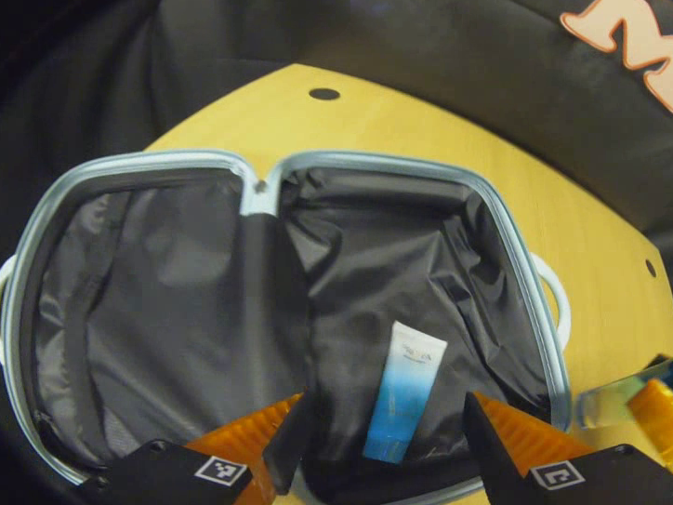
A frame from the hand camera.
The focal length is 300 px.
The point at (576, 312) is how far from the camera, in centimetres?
It's 30.0 centimeters away.
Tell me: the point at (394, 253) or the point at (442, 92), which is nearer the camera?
Going with the point at (394, 253).
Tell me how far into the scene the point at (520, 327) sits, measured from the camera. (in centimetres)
Depth: 21.0 centimeters.
